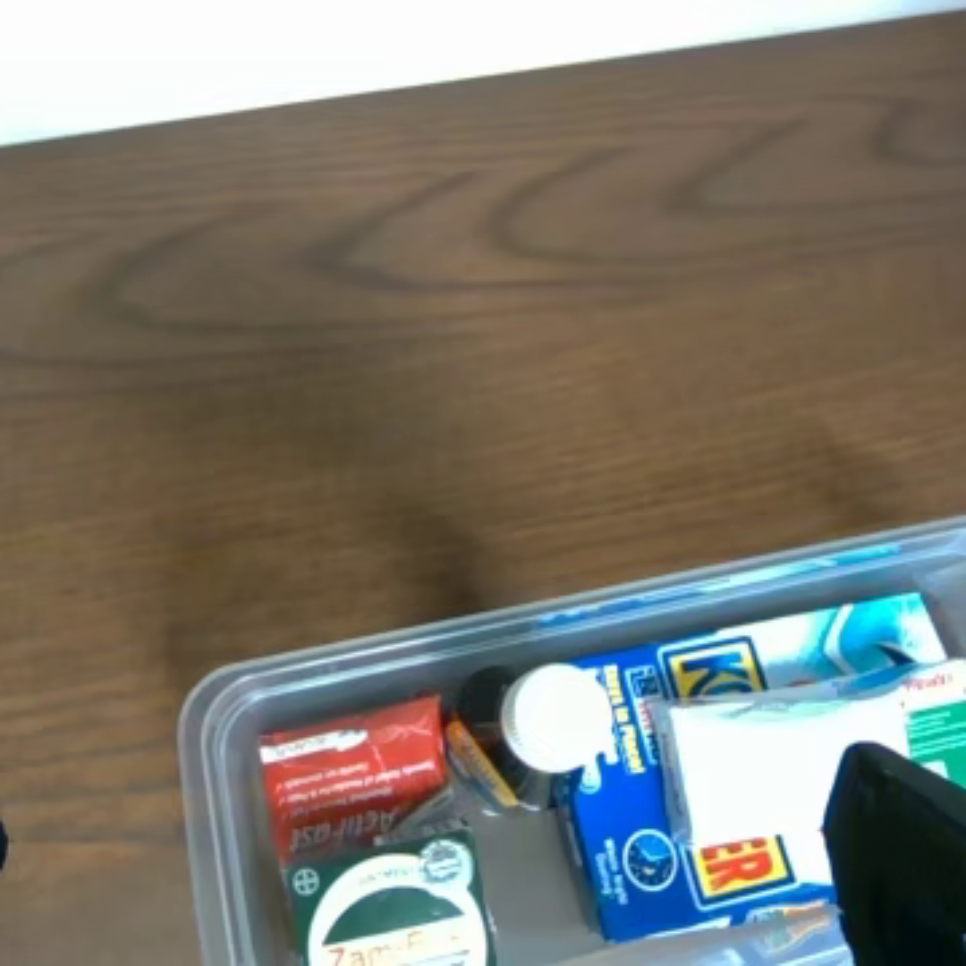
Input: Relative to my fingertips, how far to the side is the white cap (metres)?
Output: right: 0.048
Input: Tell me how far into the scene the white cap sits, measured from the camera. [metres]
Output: 0.253
